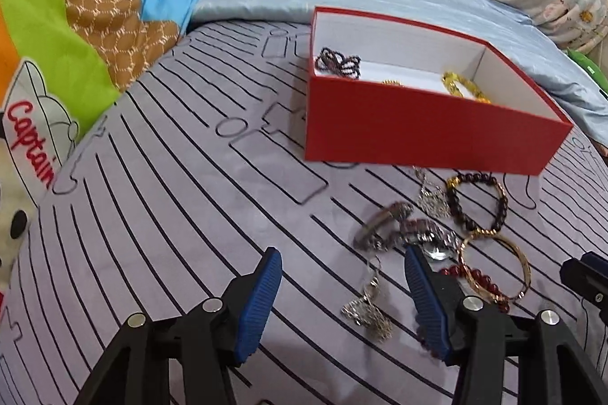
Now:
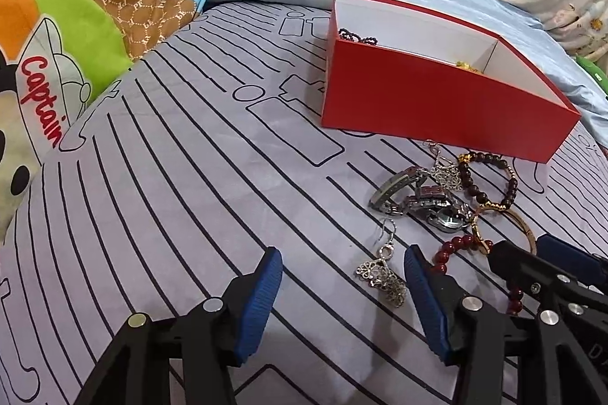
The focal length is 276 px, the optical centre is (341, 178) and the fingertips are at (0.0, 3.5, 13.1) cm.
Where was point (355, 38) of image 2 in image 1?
[338, 57]
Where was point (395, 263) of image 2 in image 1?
[381, 298]
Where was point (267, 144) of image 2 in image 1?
[251, 183]
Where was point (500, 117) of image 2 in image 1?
[490, 137]
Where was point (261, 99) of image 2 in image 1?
[244, 133]
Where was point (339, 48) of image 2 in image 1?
[317, 83]
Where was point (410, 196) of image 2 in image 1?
[395, 231]
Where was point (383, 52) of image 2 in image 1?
[363, 86]
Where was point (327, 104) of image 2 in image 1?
[309, 137]
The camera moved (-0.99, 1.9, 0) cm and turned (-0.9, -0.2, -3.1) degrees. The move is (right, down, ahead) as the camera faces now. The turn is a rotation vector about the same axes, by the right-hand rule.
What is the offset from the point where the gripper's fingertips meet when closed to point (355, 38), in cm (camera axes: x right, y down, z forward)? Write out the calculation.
In image 1: (338, 57)
Lens distortion: too large to triangulate
Depth by eye ≈ 29.7 cm
Right of the camera ≈ 1.7 cm
Down from the camera ≈ -16.7 cm
From the fingertips = (right, down, depth) - fingertips = (1.7, -16.7, 29.7) - (0.0, 3.5, 13.1) = (1.7, -20.2, 16.6) cm
Between the fingers? no
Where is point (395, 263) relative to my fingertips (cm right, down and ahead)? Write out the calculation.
In image 1: (381, 298)
Lens distortion: too large to triangulate
Depth by eye ≈ 13.7 cm
Right of the camera ≈ 2.8 cm
Down from the camera ≈ 4.4 cm
From the fingertips = (right, down, depth) - fingertips = (2.8, 4.4, 13.7) - (0.0, 3.5, 13.1) = (2.8, 0.9, 0.6) cm
Between the fingers? maybe
